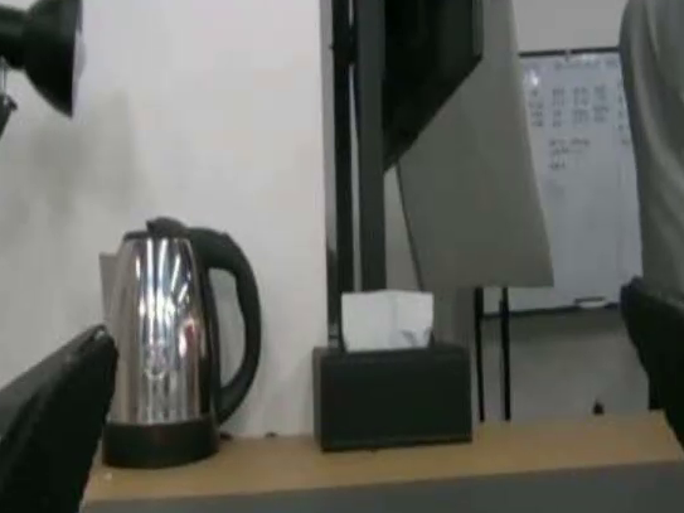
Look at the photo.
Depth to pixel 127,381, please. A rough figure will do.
about 0.7 m

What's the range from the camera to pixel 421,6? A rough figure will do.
about 1.0 m

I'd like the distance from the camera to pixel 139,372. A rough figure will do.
about 0.7 m

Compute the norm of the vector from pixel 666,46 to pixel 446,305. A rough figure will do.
about 1.6 m

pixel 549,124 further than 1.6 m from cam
yes

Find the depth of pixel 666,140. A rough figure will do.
about 1.4 m

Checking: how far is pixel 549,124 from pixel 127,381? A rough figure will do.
about 2.4 m

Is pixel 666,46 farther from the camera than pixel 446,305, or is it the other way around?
pixel 446,305

